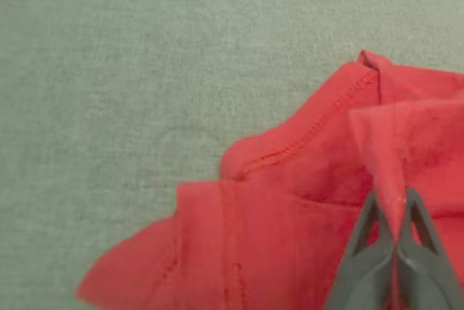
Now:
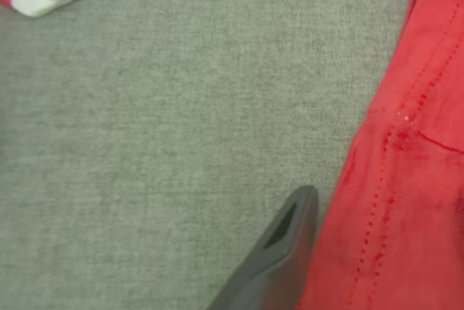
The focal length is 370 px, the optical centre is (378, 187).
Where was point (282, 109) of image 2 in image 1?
[81, 97]
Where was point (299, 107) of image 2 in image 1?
[96, 97]
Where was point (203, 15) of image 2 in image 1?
[24, 30]
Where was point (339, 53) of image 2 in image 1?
[138, 64]
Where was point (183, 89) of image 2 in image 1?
out of view
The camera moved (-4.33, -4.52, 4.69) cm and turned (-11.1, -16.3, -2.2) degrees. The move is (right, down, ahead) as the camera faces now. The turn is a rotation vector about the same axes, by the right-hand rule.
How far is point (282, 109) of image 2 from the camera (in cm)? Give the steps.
Match in image 1: (81, 97)
Lens distortion: too large to triangulate
Estimated depth ~ 11.4 cm
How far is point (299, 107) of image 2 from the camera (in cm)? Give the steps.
Match in image 1: (96, 97)
Lens distortion: too large to triangulate
Estimated depth ~ 11.5 cm
